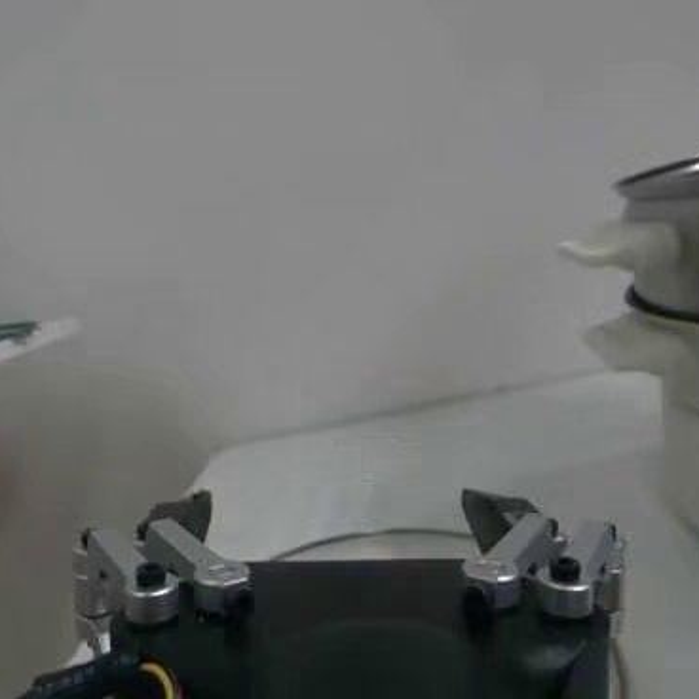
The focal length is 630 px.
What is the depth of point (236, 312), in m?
0.756
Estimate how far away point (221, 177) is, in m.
0.721
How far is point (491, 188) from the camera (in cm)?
68.0
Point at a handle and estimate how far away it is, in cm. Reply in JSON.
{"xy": [635, 245], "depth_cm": 32.7}
